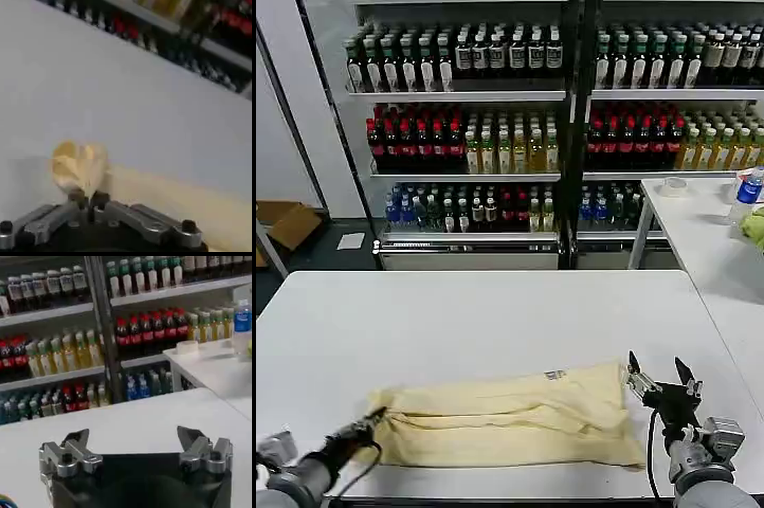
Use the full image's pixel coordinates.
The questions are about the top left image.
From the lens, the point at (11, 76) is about 30.7 centimetres away.
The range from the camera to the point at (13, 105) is 27.3 centimetres.
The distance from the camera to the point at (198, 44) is 131.7 centimetres.
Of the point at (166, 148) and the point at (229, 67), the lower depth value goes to the point at (166, 148).
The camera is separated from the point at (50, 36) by 44.0 centimetres.
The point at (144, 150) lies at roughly 34.1 centimetres from the camera.
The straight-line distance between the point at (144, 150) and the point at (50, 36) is 24.8 centimetres.
